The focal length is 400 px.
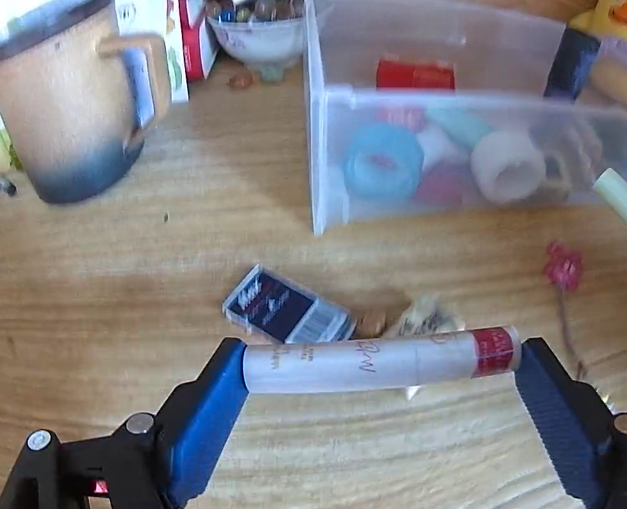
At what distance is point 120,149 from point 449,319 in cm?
20.5

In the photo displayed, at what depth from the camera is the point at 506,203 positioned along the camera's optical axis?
0.201m

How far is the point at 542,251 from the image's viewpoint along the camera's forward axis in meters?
0.186

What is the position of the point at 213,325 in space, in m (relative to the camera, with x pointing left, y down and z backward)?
(0.045, 0.031, -0.168)

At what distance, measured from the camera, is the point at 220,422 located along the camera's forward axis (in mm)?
93

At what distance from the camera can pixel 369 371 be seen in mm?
107

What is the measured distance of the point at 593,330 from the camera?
154 millimetres

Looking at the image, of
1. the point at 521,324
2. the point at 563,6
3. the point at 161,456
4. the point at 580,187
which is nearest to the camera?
the point at 161,456

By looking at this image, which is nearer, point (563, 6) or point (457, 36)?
point (457, 36)

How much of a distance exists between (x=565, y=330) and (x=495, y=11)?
0.245 metres

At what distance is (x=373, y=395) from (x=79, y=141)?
0.199m

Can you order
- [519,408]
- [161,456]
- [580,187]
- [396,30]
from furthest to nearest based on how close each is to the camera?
[396,30] > [580,187] > [519,408] > [161,456]

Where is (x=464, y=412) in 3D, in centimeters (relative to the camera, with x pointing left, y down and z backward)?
(-5.7, 6.3, -13.8)

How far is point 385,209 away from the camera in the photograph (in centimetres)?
19.8

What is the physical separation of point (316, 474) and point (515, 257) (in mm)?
143

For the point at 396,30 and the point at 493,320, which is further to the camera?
the point at 396,30

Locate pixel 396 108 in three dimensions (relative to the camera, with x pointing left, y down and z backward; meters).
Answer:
(-0.031, -0.057, -0.144)

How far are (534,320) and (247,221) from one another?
15.3 cm

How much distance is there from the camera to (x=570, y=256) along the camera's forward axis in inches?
7.15

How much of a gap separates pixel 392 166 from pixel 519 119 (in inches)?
2.47

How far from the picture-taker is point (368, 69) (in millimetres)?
285

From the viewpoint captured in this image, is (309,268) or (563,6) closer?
(309,268)

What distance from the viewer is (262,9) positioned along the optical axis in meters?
0.261
